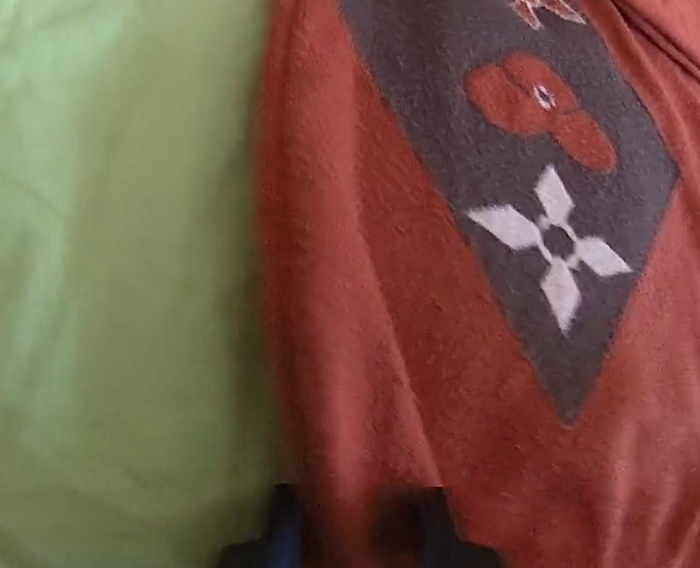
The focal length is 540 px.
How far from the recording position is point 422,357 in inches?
5.84

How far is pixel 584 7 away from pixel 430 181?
0.536ft

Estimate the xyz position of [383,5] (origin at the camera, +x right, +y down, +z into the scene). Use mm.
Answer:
(12, -103, 178)

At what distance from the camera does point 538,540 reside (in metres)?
0.146

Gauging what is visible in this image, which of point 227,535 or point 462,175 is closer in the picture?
point 227,535

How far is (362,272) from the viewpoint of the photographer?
142mm

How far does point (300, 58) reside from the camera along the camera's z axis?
6.19 inches

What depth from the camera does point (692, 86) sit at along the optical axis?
0.877 feet

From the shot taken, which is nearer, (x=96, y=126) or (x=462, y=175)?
(x=96, y=126)

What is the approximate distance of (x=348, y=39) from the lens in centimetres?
16.8

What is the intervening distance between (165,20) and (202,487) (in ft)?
0.445

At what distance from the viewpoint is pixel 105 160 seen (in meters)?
0.129

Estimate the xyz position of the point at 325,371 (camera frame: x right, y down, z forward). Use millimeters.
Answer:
(-6, 21, 127)

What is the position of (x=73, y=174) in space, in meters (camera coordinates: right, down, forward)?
(-0.071, -0.030, 0.124)

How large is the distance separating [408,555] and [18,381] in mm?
104

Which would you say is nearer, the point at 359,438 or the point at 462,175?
the point at 359,438

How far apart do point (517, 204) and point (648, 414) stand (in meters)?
0.093

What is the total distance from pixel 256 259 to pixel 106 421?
0.055 metres

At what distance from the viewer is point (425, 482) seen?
128mm

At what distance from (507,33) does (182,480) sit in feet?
0.661

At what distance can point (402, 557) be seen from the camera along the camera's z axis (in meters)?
0.119
